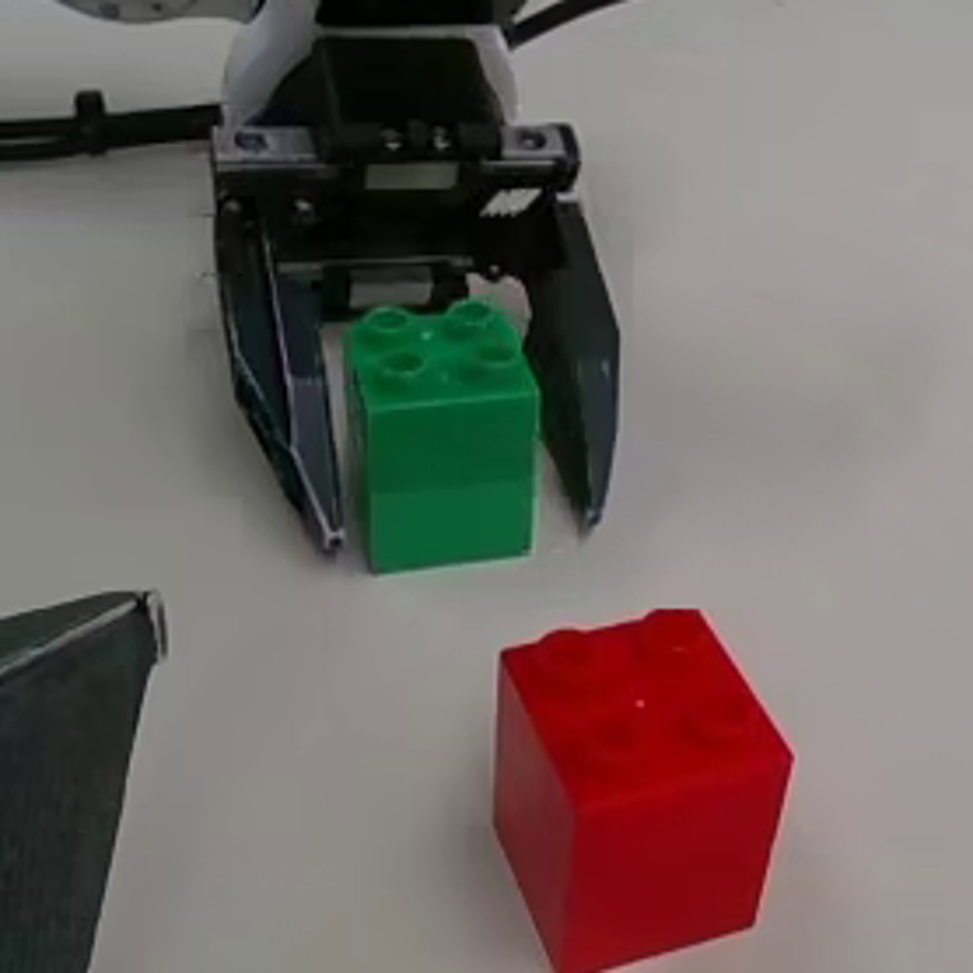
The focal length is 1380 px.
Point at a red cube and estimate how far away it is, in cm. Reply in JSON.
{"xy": [645, 789], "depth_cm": 17.5}
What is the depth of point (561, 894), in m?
0.183
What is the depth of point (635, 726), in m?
0.182
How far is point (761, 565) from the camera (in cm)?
26.5
